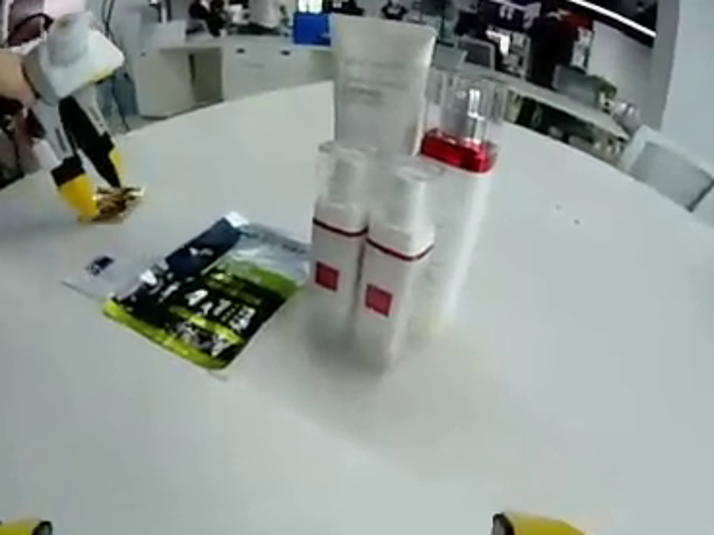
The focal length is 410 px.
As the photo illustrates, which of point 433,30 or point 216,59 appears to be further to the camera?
point 216,59

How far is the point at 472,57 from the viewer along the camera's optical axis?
368.9 centimetres

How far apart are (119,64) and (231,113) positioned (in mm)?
446

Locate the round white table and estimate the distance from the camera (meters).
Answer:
[297, 516], 0.159 meters

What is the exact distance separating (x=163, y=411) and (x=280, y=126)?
0.569m

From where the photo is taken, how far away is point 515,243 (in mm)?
410

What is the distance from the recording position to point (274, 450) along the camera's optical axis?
0.612 feet

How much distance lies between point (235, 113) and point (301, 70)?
2.068 metres

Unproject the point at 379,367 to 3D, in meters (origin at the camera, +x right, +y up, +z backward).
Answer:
(0.014, -0.059, -0.241)

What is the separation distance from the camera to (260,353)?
24.0 centimetres

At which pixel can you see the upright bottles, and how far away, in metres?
(392, 245), 0.194 metres

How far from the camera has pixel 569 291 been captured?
0.352 meters

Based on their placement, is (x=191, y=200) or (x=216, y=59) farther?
(x=216, y=59)

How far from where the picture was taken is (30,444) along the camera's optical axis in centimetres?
15.6

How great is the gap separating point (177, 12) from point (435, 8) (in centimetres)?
325.8

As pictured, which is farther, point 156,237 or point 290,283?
point 156,237

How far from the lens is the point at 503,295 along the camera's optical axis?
12.92 inches

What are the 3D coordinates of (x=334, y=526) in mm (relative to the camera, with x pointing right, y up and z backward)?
(-6, -115, -158)

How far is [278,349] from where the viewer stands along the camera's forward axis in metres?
0.244
